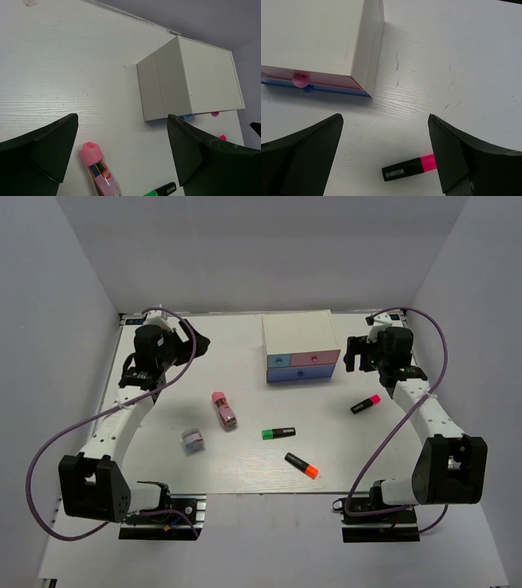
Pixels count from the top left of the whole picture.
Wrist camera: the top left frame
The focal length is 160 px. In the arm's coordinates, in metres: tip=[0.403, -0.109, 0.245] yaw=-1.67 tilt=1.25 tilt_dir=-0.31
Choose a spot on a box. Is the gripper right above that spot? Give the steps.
Box: pixel (191, 82)
Going straight down, the gripper lands at: (67, 135)
Offset right in the picture ~ 0.206 m
Offset up in the picture ~ 0.109 m
Picture right, in the arm's axes = (cos(yaw), sin(yaw)) = (cos(-1.67), sin(-1.67)) = (-0.099, -0.995)
Picture up, in the arm's axes = (-sin(yaw), cos(yaw)) = (0.995, -0.099)
Move = offset right * picture right + offset up * picture up = 0.206 * (-0.099, -0.995) + 0.109 * (0.995, -0.099) = (0.088, -0.216) m
Target = tip + move = (0.403, -0.109) + (0.088, -0.216) = (0.491, -0.325) m
Distance to move = sqrt(0.088**2 + (-0.216)**2) = 0.233 m
Lined up (within 0.02 m)? 0.233 >= 0.02, so no
